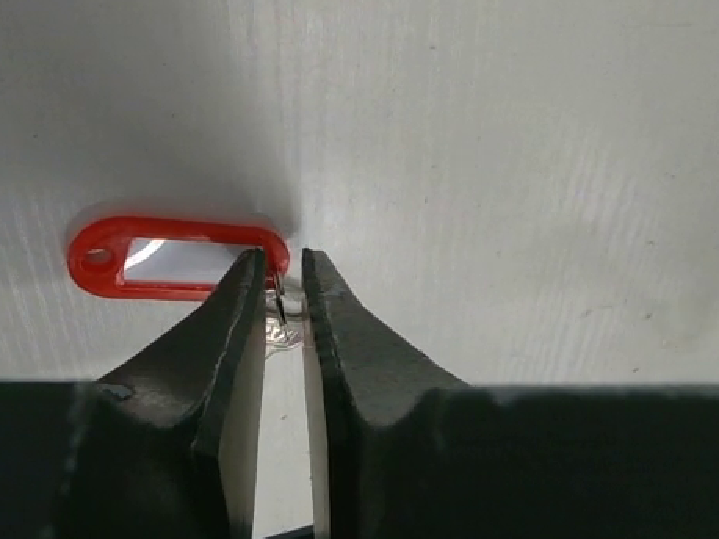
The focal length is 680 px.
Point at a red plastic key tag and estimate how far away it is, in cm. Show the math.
Location: (137, 259)
Edge pixels: (66, 255), (288, 262)
Apparent size = sqrt((288 - 66)^2 + (262 - 255)^2) = 222 px
Real size ≈ 4.7 cm
Depth = focal length * real size / apparent size = 680 * 4.7 / 222 = 14.4 cm
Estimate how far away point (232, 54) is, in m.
0.122
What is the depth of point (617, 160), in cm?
16.8
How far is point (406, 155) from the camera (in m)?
0.147
